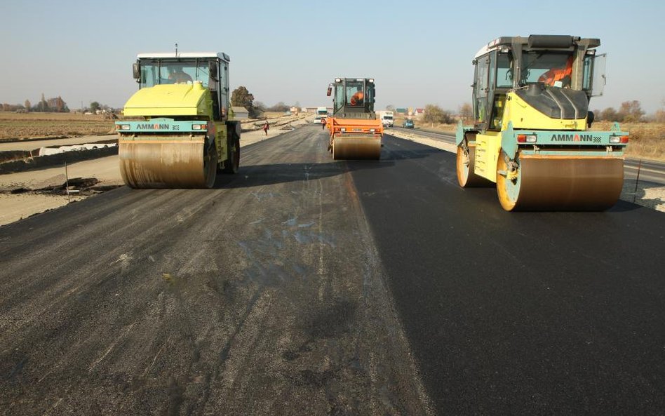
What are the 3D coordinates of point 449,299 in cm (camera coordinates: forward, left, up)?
(449, -109, -85)

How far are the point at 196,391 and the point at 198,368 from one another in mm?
280

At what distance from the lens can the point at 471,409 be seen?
2846 mm

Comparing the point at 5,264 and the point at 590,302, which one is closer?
the point at 590,302

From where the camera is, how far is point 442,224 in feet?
24.5

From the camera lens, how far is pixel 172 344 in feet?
11.9

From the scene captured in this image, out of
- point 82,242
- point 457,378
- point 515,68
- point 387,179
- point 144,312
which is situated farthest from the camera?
point 387,179

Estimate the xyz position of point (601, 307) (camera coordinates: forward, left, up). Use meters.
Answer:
(4.31, -2.41, -0.89)

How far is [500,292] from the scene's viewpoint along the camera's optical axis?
4.66 m

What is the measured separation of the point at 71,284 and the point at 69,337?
4.12ft

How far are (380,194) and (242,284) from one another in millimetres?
5816

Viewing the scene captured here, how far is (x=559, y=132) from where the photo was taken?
766cm

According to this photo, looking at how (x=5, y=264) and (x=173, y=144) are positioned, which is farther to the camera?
(x=173, y=144)

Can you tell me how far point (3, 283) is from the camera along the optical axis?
4883 mm

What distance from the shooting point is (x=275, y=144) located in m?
28.5

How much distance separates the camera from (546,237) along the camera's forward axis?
668 cm

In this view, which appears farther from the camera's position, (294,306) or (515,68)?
(515,68)

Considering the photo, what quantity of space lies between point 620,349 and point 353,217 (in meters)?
4.82

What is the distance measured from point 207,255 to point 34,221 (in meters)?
3.70

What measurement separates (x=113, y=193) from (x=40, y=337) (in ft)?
23.5

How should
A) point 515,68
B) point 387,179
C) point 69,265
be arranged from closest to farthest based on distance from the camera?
point 69,265 < point 515,68 < point 387,179

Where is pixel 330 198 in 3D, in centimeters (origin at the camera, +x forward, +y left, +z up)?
(973, 4, 18)

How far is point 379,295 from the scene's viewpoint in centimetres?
457
